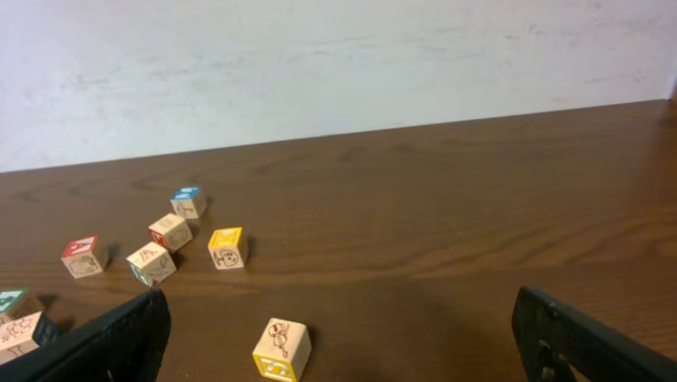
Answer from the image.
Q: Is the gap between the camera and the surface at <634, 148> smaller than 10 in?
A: no
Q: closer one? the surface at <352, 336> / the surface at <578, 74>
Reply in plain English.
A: The closer one is the surface at <352, 336>.
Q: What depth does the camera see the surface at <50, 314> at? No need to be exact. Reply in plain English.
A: About 13 in from the camera.
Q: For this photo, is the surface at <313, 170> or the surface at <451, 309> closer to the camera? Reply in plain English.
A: Looks like the surface at <451, 309>.
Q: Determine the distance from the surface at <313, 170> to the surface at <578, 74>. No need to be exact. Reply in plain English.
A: About 18 in, straight-line.
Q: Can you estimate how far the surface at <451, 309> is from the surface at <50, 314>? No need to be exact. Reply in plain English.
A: 15 in or so.
